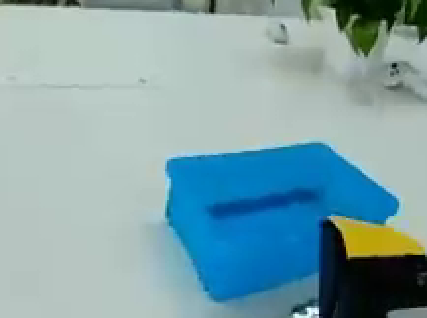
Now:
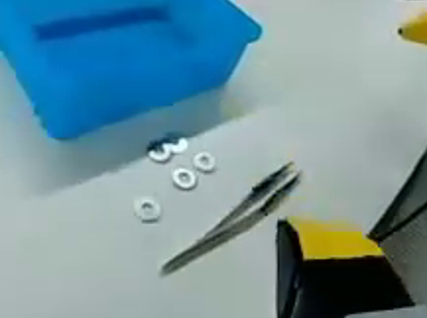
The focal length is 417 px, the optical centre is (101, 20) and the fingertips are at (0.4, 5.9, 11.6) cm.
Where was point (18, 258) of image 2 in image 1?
out of view
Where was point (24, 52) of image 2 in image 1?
[196, 228]
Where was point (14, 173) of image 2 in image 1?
out of view
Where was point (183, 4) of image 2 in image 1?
[334, 186]
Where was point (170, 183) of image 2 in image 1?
out of view
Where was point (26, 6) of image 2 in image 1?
[200, 189]
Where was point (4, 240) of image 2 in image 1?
out of view
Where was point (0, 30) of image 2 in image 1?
[174, 208]
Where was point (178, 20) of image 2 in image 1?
[329, 200]
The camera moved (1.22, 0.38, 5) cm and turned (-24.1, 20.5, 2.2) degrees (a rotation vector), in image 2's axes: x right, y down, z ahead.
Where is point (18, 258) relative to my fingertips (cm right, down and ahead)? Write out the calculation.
Same point in image 1: out of view, so can't triangulate
Depth ≈ 17.3 cm
Right of the camera ≈ -3.9 cm
Down from the camera ≈ 11.3 cm
Offset = (right, down, depth) - fingertips = (-3.9, 11.3, 17.3) - (0.4, 5.9, 11.6) = (-4.3, 5.4, 5.7) cm
Between the fingers? no
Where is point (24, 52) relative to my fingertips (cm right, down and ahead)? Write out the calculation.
Same point in image 1: (196, 228)
Lens distortion: too large to triangulate
Depth ≈ 23.6 cm
Right of the camera = (x - centre x) · depth / focal length = (24 - 101) · 23.6 / 417 = -4.4 cm
Down from the camera = (y - centre y) · depth / focal length = (52 - 20) · 23.6 / 417 = 1.8 cm
Offset = (right, down, depth) - fingertips = (-4.4, 1.8, 23.6) - (0.4, 5.9, 11.6) = (-4.8, -4.1, 12.0) cm
Between the fingers? no
